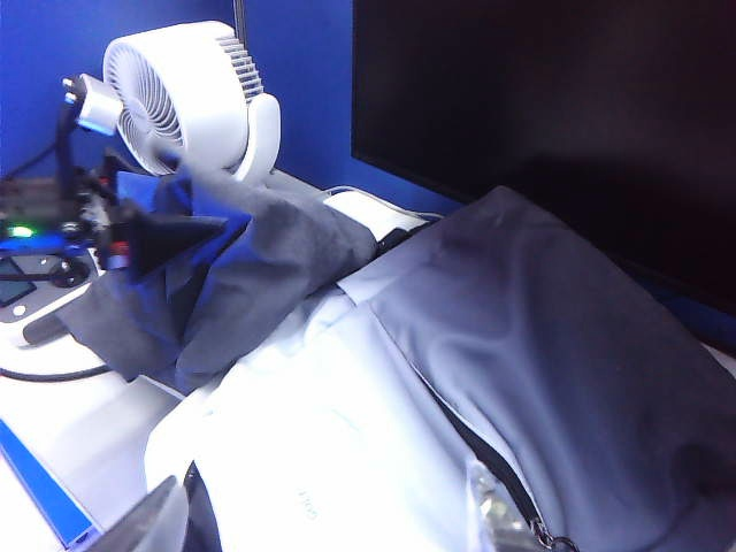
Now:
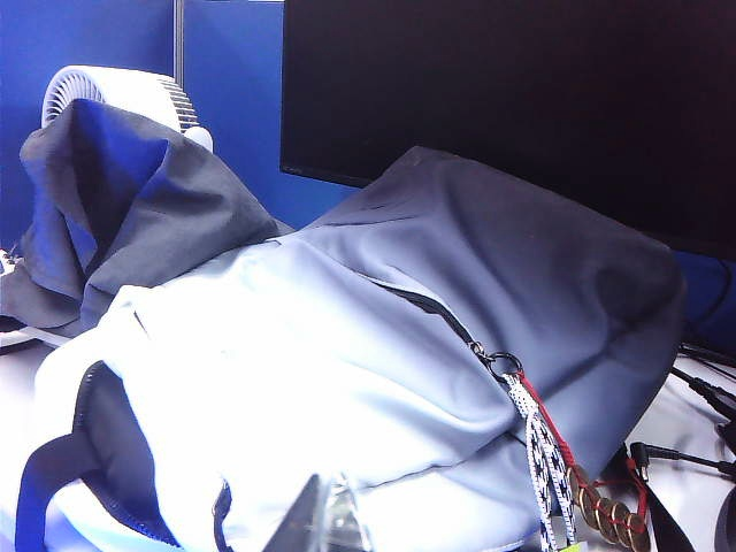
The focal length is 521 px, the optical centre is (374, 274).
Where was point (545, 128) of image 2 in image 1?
[659, 184]
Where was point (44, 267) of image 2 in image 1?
[137, 331]
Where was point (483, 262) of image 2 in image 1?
[558, 410]
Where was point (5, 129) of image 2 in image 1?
hidden
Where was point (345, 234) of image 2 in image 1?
[417, 328]
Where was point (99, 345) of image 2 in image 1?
[196, 444]
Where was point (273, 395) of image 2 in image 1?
out of view
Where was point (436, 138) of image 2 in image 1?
[526, 164]
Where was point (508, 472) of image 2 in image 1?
out of view
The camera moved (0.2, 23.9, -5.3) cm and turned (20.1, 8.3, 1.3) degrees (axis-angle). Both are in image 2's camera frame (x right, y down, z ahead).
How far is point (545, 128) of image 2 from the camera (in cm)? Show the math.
In image 1: (659, 184)
Lens distortion: small
Without the rotation = (659, 184) rotated by (-20.1, -8.3, -1.3) degrees = (567, 364)
Disparity in y = 364 - 128 = 236 px
Pixels from centre = 364 - 274 = 90 px
Depth = (focal length × move down - pixels from centre × move ahead) / disparity = (521 × 23.9 - 90 × (-5.3)) / 236 = (12451.9 - (-477)) / 236 = 12928.9 / 236 = 54.8 cm
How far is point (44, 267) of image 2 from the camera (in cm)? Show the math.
In image 1: (137, 331)
Lens distortion: small
Without the rotation = (137, 331) rotated by (-20.1, -8.3, -1.3) degrees = (6, 555)
Disparity in y = 555 - 267 = 288 px
Pixels from centre = 555 - 274 = 281 px
Depth = (focal length × move down - pixels from centre × move ahead) / disparity = (521 × 23.9 - 281 × (-5.3)) / 288 = (12451.9 - (-1489.3)) / 288 = 13941.2 / 288 = 48.4 cm
